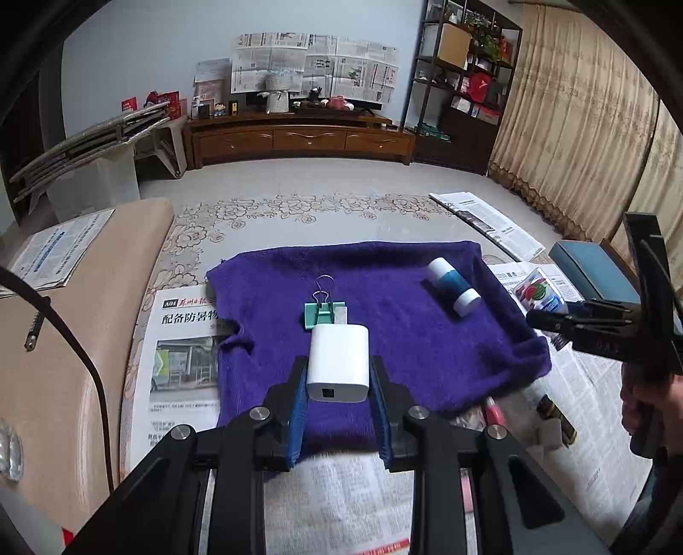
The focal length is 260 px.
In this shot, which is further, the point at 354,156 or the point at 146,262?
the point at 354,156

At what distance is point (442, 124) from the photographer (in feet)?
6.780

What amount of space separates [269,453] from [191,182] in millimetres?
1882

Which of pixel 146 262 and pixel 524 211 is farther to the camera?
pixel 524 211

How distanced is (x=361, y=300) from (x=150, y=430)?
0.861ft

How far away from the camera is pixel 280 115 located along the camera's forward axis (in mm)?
1517

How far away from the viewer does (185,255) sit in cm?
33.1

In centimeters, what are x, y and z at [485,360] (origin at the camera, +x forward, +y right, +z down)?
(25.8, 16.8, 7.2)

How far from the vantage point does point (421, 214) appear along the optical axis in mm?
483

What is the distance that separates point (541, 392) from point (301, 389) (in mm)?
313

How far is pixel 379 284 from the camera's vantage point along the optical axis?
32.2 centimetres

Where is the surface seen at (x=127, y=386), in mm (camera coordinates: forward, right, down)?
(191, -211, 90)

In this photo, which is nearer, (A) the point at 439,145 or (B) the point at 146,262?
(B) the point at 146,262

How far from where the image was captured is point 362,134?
1.783m

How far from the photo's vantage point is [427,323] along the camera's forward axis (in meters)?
0.287

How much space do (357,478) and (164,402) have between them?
0.184 metres

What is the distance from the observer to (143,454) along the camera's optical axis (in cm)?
15.1

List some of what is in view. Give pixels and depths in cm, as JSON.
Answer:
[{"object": "purple towel", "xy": [406, 342], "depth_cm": 26.6}, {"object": "white USB charger", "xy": [338, 362], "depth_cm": 10.4}, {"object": "white-and-teal cylinder", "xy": [453, 287], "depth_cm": 29.3}]
